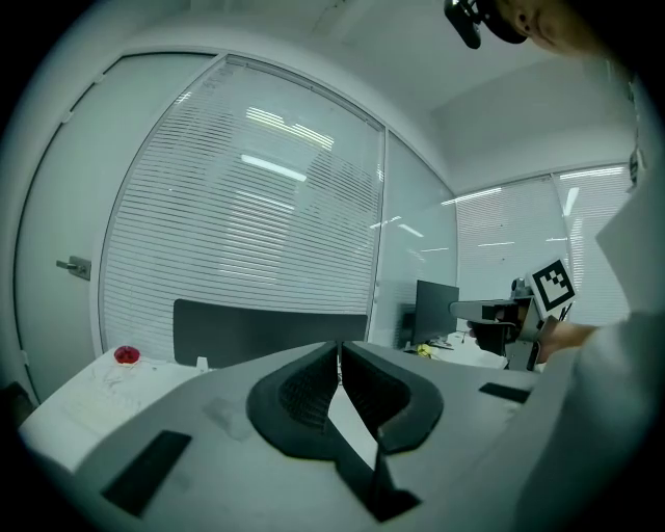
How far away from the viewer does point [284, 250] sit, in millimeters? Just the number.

597

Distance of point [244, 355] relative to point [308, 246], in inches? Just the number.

19.1

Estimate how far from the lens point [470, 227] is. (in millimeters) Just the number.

1409

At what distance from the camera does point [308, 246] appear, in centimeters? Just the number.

65.0

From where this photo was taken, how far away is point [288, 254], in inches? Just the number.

23.8

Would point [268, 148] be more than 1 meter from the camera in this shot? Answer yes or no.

No

